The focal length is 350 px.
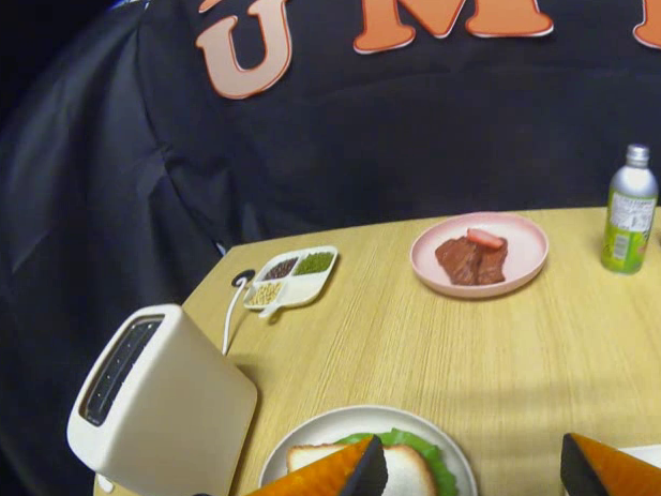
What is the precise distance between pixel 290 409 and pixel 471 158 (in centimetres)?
59.5

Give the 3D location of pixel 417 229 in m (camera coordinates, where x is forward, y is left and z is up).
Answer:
(0.644, -0.160, 0.040)

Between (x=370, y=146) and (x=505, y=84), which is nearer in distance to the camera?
(x=505, y=84)

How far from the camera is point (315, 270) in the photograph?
59.1 centimetres

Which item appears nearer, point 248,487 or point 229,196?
point 248,487

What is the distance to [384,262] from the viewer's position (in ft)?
1.881

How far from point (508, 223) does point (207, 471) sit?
0.578 m

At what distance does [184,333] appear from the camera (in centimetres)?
31.1

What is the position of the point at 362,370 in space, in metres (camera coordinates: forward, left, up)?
(0.380, -0.030, -0.158)

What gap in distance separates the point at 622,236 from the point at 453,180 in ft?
1.322

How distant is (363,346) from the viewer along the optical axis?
0.415 meters

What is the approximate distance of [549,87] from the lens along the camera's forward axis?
1.605ft

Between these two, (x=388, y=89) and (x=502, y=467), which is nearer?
(x=502, y=467)

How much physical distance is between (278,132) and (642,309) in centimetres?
83.3

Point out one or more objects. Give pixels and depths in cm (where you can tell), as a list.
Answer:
- bread slice (400, 491): 20.0 cm
- leafy greens (437, 469): 22.2 cm
- toaster (159, 405)
- round plate (306, 433): 29.9 cm

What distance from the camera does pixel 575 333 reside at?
0.994ft

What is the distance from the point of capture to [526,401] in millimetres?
259

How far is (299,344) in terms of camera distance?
18.12 inches
